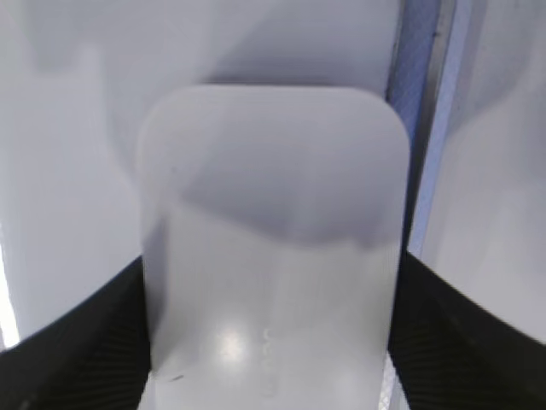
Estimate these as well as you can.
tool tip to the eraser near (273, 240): 3 cm.
